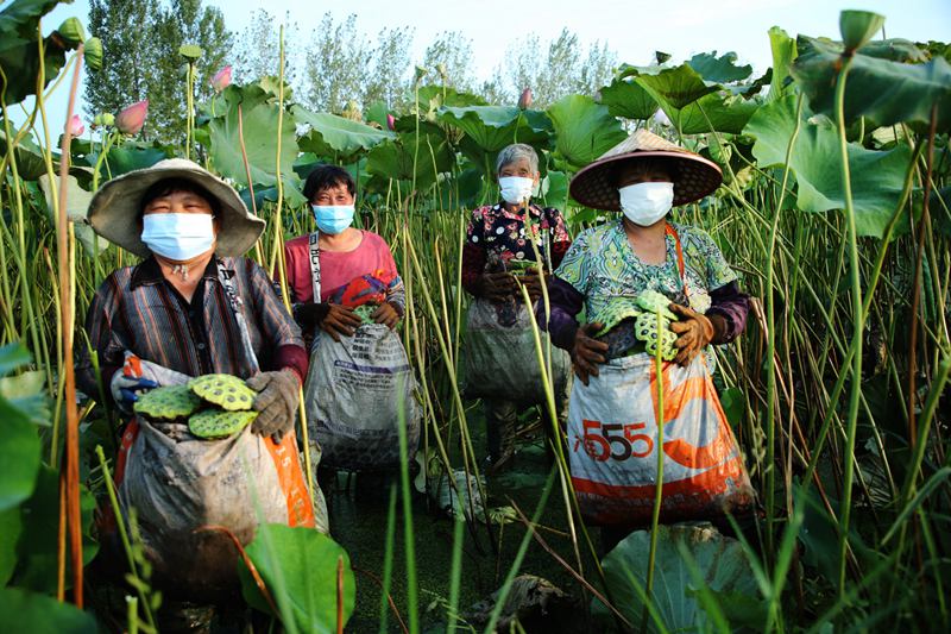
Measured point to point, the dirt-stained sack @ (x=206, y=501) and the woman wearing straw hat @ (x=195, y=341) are 1.4 feet apart.
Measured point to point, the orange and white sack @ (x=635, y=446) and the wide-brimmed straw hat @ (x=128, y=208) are 4.1 feet apart.
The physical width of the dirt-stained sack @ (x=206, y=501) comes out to 1.2 feet.
